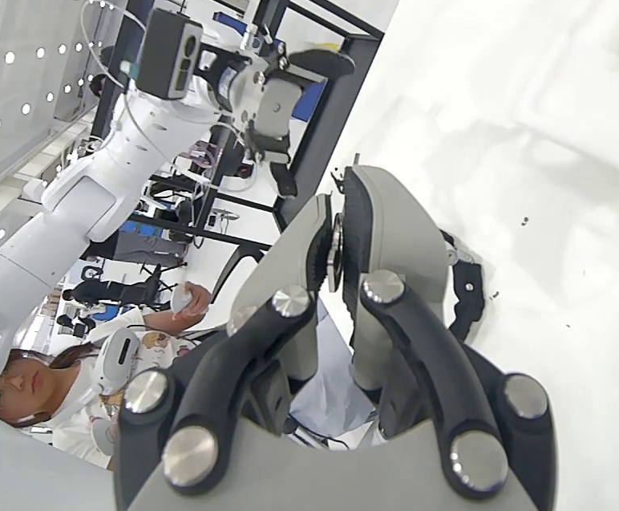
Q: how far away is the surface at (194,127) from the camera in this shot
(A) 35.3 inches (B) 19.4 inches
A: (B) 19.4 inches
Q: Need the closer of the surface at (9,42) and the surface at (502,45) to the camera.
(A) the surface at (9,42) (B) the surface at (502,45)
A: (B) the surface at (502,45)
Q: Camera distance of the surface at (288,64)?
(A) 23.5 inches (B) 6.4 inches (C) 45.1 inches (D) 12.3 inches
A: (D) 12.3 inches
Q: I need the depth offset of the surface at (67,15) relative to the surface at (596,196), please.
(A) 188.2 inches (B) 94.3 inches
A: (A) 188.2 inches
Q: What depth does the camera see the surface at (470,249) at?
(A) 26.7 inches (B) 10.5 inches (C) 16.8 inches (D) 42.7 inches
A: (C) 16.8 inches
